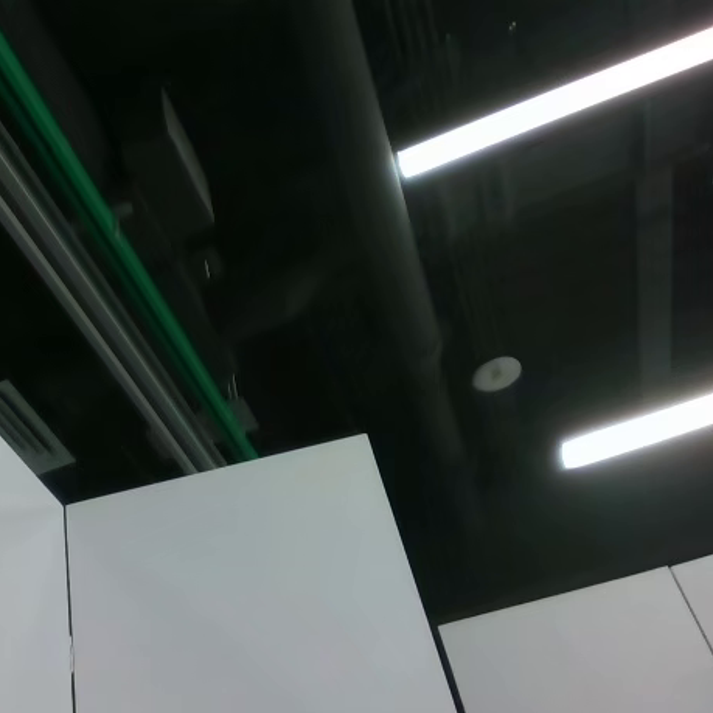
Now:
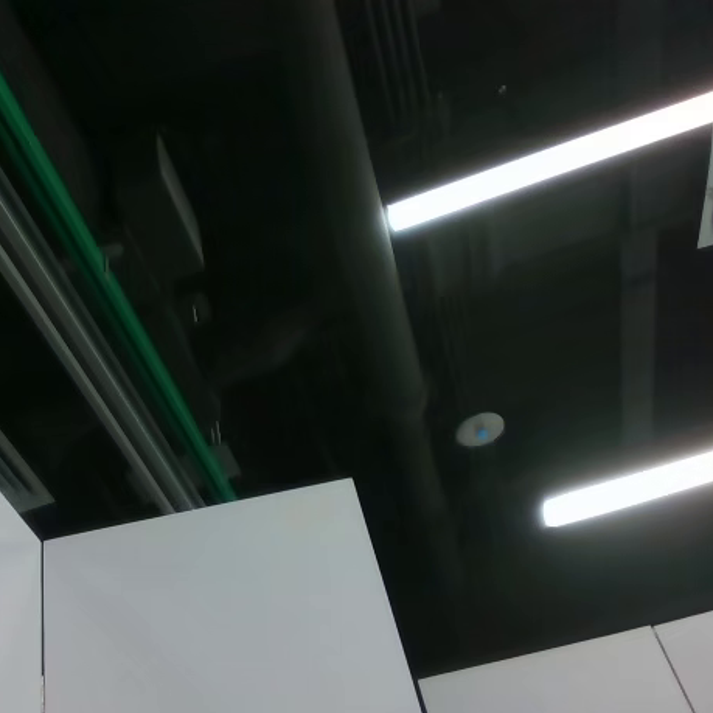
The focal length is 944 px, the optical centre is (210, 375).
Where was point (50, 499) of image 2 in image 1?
[71, 459]
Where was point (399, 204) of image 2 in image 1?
[410, 150]
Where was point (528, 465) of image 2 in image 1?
[546, 408]
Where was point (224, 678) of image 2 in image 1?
[248, 634]
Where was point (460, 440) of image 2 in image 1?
[477, 385]
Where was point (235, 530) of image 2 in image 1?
[254, 489]
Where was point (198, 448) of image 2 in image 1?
[214, 404]
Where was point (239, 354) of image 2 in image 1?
[253, 309]
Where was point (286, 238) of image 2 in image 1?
[296, 190]
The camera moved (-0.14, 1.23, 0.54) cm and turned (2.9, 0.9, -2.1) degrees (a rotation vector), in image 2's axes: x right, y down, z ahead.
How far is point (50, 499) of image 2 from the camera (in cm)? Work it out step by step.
In image 1: (71, 459)
Lens distortion: small
Without the rotation = (71, 459) rotated by (-2.9, -0.9, 2.1) degrees = (51, 502)
Parallax in y = 502 - 499 = 3 px, too small to triangulate
Estimated depth ≈ 316.7 cm
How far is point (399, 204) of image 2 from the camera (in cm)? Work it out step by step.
In image 1: (410, 150)
Lens distortion: small
Without the rotation = (410, 150) rotated by (-2.9, -0.9, 2.1) degrees = (400, 208)
Parallax in y = 208 - 204 = 4 px, too small to triangulate
Estimated depth ≈ 292.8 cm
